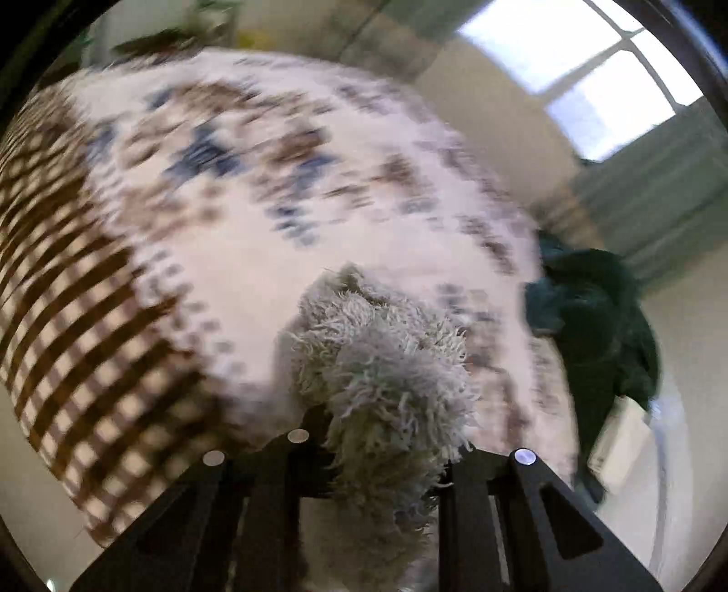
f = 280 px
closer one? the point at x=322, y=488 / the point at x=168, y=370
Reply in plain English.
the point at x=322, y=488
How much distance lies between the point at x=401, y=128 and the point at x=180, y=163, point to point? Reply in plain English.
I get 71.4 cm.
Judging by depth only, is the point at x=161, y=207 nearer to the viewer than the point at x=499, y=431? True or false?
True.
Which is nearer to us in this shot, the point at x=401, y=128 or the point at x=180, y=163? Reply in plain English.
Going with the point at x=180, y=163.
What distance separates the point at x=255, y=227 from the camera? Reply in plain English.
Close to 26.8 cm.
